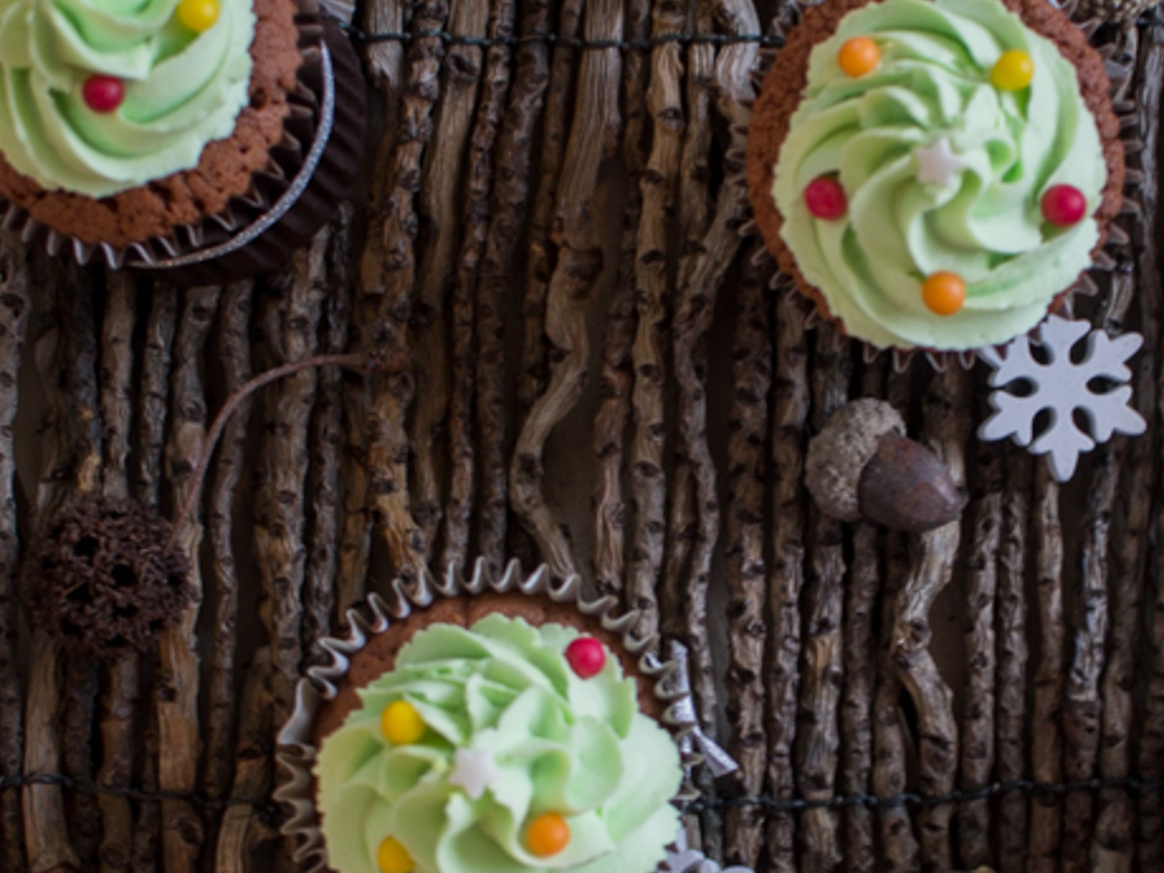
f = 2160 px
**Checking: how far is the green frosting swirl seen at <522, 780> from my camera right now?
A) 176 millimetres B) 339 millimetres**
B) 339 millimetres

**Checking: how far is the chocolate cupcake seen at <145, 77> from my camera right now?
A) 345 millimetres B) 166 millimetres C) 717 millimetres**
A) 345 millimetres

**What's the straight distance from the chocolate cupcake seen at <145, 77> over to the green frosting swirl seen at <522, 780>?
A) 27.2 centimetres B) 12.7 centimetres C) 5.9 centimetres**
B) 12.7 centimetres

